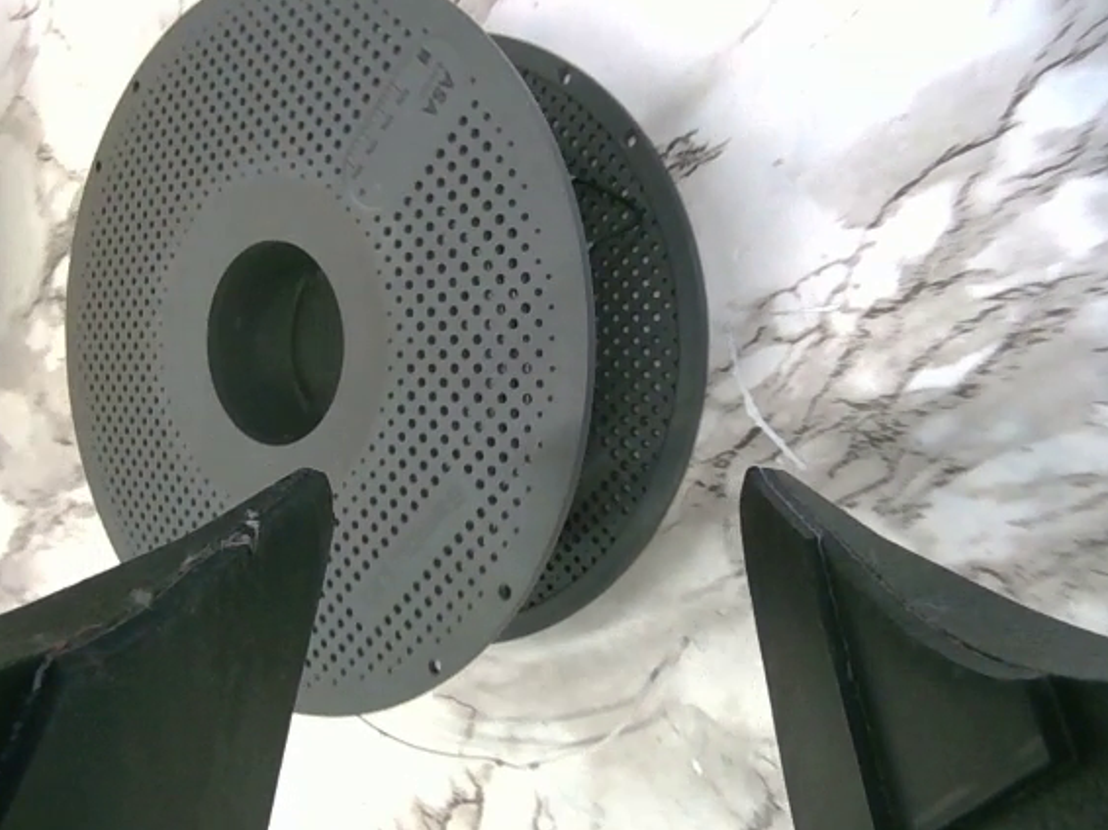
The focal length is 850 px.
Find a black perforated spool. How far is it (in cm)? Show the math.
Position in the image: (639, 235)
Opposite edges: (600, 87), (609, 584)
Apparent span = √((609 − 600)² + (584 − 87)²) = 497 px
Physical span ≈ 14.2 cm
Distance from the camera = focal length × physical span / apparent span = 850 × 14.2 / 497 = 24.3 cm
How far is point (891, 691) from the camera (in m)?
0.082
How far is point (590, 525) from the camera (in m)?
0.246
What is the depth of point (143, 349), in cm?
25.3
